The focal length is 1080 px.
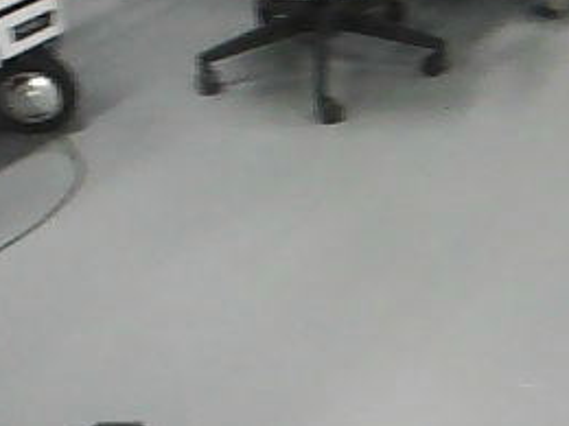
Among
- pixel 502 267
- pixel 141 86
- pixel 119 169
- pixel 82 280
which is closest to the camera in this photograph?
pixel 502 267

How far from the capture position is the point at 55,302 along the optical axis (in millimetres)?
2171

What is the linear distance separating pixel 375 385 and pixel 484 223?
19.24 inches

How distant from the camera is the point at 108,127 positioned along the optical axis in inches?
109.45

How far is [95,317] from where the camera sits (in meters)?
2.109

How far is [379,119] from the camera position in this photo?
7.987ft

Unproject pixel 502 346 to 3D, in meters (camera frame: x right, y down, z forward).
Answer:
(0.346, 0.214, 1.699)

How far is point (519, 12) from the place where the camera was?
125.55 inches

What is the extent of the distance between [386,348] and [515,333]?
0.694 ft

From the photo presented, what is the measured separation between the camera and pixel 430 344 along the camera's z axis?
1724 millimetres

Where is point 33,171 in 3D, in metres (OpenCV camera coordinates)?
(-0.575, -0.096, 2.630)

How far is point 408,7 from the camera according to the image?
10.813ft

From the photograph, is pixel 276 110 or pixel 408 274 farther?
pixel 276 110

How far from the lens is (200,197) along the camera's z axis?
245.1 centimetres

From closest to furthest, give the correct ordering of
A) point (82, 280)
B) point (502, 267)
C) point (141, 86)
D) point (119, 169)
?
point (502, 267)
point (82, 280)
point (119, 169)
point (141, 86)

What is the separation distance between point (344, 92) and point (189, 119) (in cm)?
43.6

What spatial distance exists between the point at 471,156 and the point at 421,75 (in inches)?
16.86

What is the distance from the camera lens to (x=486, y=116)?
240.5cm

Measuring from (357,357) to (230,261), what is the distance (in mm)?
377

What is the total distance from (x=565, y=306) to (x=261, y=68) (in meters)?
1.449

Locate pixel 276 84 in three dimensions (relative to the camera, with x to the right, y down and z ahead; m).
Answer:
(-0.019, -0.344, 2.910)

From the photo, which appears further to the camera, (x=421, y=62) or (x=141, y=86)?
(x=141, y=86)
